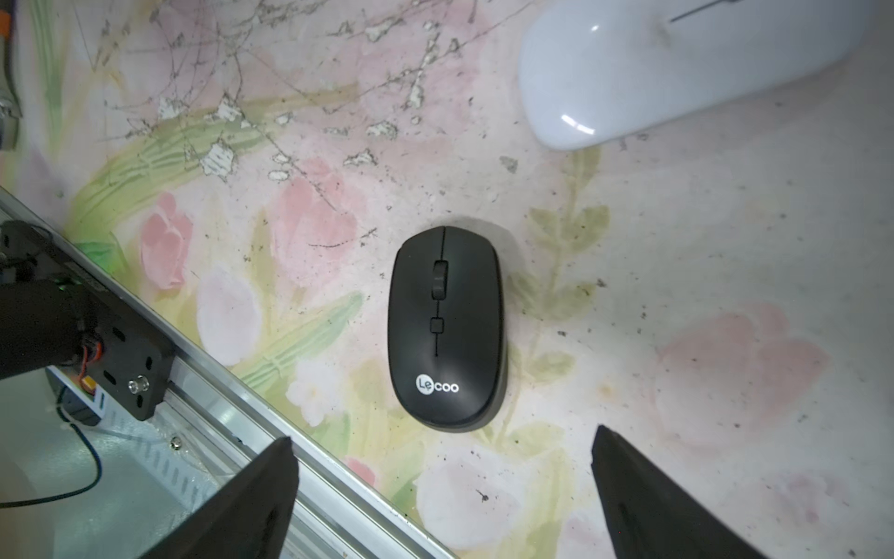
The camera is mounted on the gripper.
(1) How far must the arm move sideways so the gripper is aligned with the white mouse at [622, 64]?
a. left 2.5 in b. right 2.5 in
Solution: b
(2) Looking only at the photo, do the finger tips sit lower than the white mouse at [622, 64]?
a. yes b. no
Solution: a
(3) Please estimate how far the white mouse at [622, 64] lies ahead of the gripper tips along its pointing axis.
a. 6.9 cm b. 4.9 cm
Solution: a
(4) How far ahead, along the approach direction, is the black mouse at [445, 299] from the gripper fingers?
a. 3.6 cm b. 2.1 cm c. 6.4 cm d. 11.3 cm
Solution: c
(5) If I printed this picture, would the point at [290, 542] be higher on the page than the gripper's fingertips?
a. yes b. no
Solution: b
